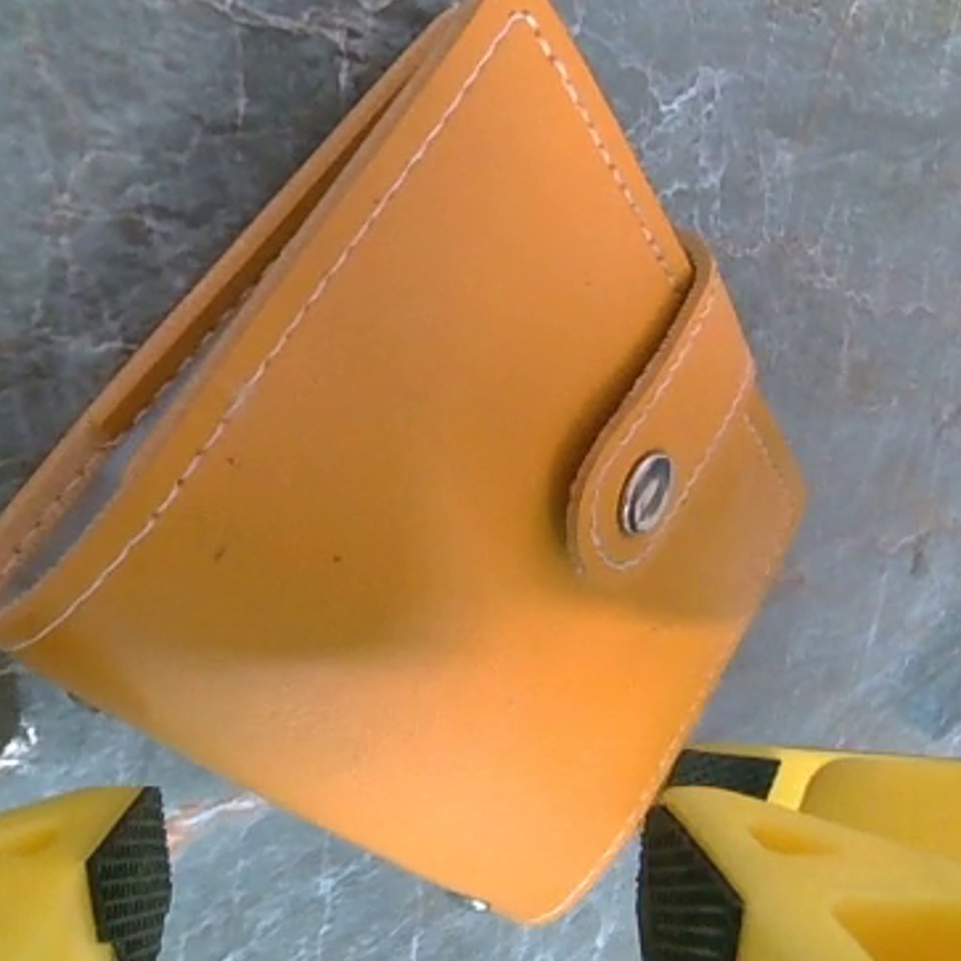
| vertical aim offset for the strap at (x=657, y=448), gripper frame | Up by 0.8 inches. |
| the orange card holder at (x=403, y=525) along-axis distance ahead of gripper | 0.7 inches. |
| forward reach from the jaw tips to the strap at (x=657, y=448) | 1.5 inches. |
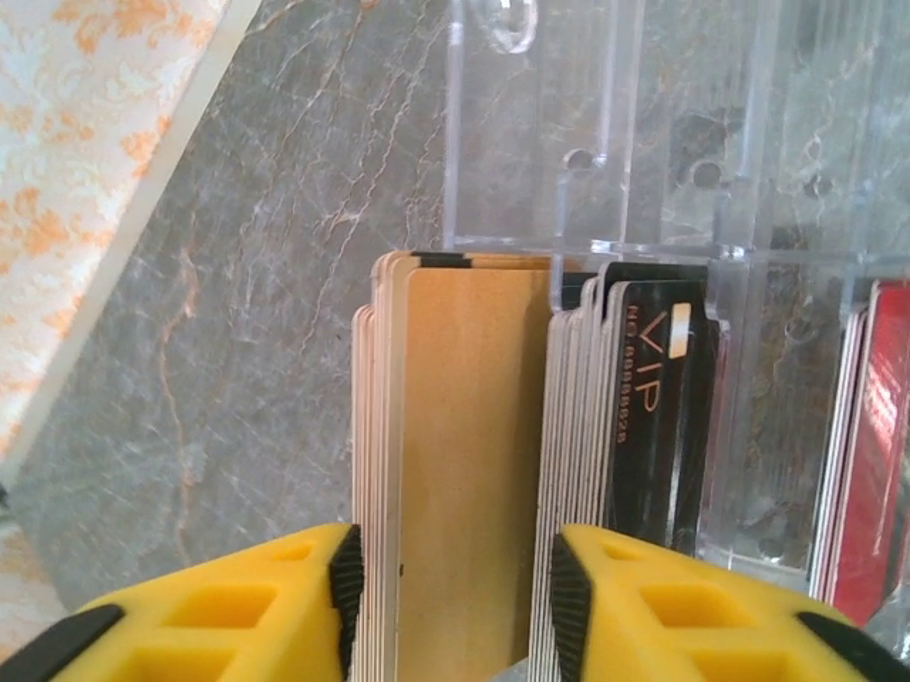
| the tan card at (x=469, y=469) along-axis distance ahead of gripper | 0.5 inches. |
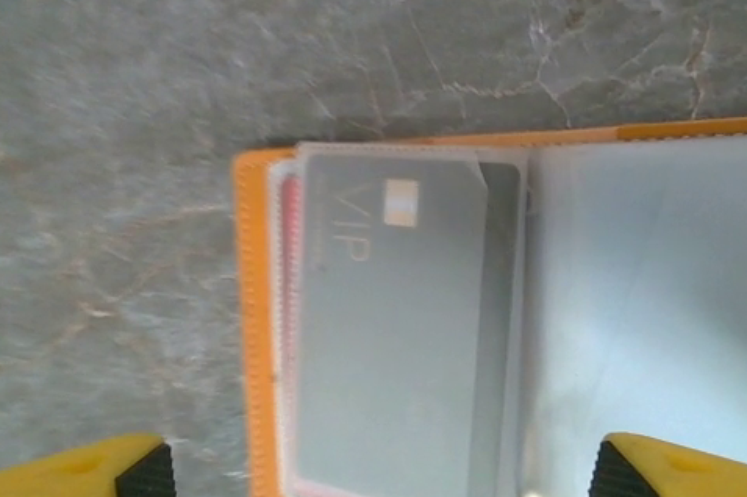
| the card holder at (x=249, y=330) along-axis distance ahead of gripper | 3.0 inches. |
